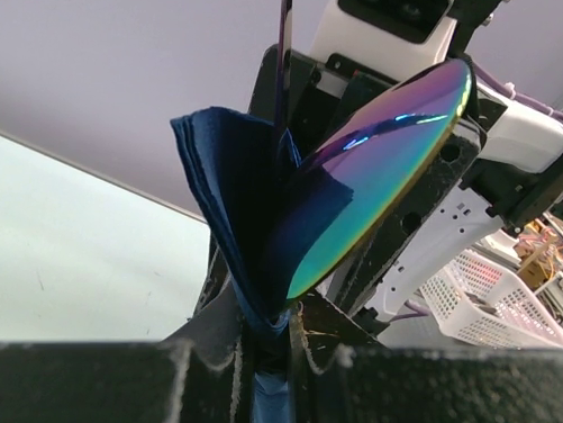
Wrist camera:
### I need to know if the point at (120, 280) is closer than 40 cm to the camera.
No

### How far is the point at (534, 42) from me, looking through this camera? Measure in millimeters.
Around 723 mm.

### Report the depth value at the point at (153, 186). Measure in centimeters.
82.5 cm from the camera.

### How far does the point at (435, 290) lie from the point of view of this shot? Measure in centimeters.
Somewhere near 97.5 cm.

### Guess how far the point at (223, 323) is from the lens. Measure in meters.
I'd say 0.089 m.

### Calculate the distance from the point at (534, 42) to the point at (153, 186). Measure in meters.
It's about 0.706 m.

